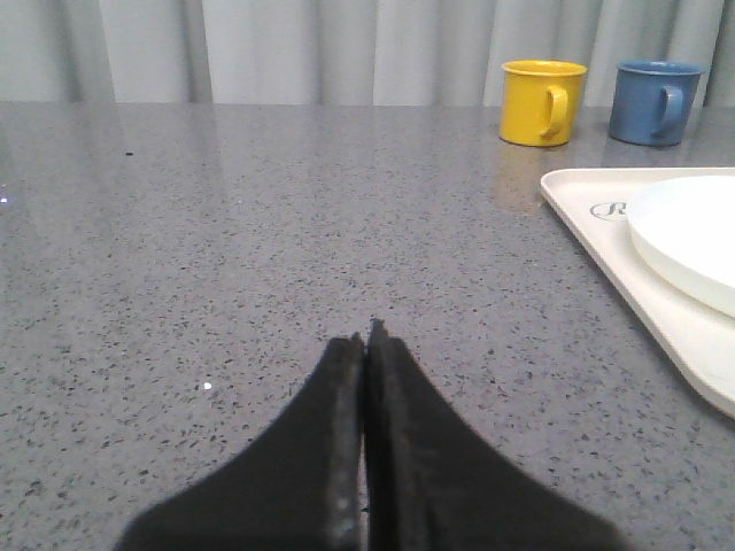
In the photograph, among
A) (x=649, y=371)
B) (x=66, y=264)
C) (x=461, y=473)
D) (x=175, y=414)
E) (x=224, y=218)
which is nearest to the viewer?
(x=461, y=473)

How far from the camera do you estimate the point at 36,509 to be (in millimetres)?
175

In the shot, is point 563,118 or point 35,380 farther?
point 563,118

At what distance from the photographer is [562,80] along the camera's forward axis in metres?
0.505

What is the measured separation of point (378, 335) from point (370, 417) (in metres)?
0.019

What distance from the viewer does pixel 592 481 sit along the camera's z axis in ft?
0.609

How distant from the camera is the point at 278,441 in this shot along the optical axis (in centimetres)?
7.8

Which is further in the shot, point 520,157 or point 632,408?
point 520,157

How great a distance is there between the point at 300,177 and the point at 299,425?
38.7cm

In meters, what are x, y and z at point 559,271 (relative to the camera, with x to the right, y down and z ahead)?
(0.107, 0.012, 0.316)

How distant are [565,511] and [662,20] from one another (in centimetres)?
76.0

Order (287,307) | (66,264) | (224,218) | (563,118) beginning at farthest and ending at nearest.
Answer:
(563,118)
(224,218)
(66,264)
(287,307)

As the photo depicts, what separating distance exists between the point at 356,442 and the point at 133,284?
0.248m

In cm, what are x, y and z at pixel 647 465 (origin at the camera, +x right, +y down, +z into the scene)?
(9.4, 7.3, 19.2)

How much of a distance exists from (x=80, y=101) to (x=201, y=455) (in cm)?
66.0

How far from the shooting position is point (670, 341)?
235 mm

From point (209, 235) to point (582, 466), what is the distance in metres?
0.251

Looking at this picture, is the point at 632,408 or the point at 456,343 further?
the point at 456,343

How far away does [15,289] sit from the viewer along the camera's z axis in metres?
0.295

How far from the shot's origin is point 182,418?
211mm

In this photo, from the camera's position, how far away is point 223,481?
0.067 metres

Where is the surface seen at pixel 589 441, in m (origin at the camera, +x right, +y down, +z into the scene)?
(0.079, 0.068, 0.202)

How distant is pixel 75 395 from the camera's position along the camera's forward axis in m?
0.222
